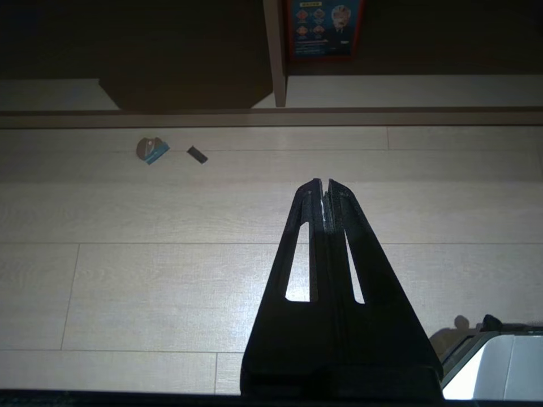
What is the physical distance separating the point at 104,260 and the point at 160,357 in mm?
217

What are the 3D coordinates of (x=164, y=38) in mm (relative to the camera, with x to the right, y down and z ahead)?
(-219, -342, 775)

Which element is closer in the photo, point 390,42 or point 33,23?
point 390,42

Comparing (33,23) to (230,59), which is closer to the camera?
(230,59)

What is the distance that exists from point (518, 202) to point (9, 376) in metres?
1.01

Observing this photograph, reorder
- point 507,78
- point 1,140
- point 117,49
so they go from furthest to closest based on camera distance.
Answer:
1. point 1,140
2. point 117,49
3. point 507,78

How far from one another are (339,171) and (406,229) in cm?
17.6

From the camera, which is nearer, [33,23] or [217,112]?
[217,112]

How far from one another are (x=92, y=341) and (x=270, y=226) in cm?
38.8

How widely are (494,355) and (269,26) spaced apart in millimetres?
514

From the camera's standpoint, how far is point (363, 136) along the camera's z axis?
767mm

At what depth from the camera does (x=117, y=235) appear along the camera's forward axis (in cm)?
74.5

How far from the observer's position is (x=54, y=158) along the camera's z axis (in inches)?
31.79

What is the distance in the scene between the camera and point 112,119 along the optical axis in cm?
77.5

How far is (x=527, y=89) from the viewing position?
68.6 centimetres

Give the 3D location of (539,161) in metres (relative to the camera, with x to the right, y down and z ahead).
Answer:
(0.550, -0.086, 0.721)

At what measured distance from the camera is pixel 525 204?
698 millimetres

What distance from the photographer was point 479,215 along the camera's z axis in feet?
2.29

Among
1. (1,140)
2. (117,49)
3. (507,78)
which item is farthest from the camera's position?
(1,140)

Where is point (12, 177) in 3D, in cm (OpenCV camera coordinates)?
(-54.6, -5.5, 80.3)

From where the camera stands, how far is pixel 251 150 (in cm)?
77.9

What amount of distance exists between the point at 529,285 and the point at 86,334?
0.82m

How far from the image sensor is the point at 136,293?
70.6 centimetres
